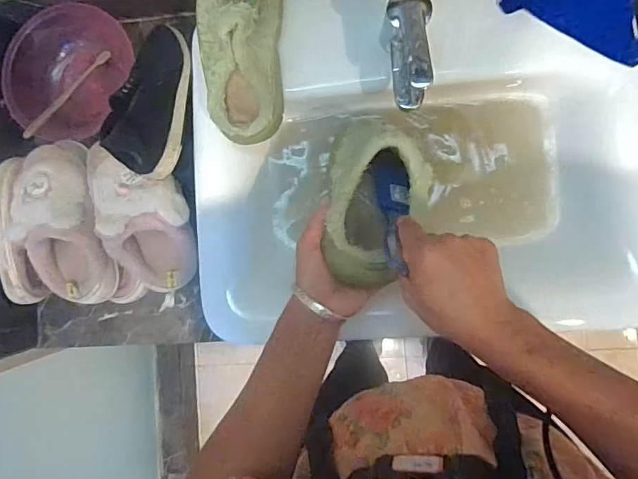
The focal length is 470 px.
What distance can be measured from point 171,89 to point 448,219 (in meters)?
0.386

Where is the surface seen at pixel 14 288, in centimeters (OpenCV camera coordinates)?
(-41.4, 6.5, 64.1)

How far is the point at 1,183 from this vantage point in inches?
24.39

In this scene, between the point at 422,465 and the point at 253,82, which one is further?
the point at 253,82

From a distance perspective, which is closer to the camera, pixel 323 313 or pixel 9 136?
pixel 323 313

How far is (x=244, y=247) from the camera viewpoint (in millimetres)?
597

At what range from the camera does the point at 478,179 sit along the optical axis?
61.0 cm

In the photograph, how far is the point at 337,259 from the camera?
45.7 cm

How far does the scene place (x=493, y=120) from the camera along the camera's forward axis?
0.596 m

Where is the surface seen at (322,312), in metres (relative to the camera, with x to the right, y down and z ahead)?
(0.003, 0.068, 0.451)

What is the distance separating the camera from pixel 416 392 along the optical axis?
0.454m

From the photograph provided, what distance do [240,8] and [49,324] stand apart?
1.757ft

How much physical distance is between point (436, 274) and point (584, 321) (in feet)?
0.924

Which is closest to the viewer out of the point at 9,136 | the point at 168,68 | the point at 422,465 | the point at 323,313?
the point at 422,465

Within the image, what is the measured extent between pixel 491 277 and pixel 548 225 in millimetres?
263

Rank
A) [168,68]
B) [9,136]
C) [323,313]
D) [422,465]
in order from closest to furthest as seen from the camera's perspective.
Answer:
[422,465] → [323,313] → [168,68] → [9,136]

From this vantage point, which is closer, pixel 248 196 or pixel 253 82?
pixel 253 82

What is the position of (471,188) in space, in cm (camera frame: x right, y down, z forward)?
(19.9, -6.8, 61.3)

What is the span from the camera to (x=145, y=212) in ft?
1.862

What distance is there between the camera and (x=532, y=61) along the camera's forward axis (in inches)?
21.79

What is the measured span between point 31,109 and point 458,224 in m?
0.620

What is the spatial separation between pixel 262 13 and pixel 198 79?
120 millimetres

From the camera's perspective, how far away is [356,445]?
16.22 inches
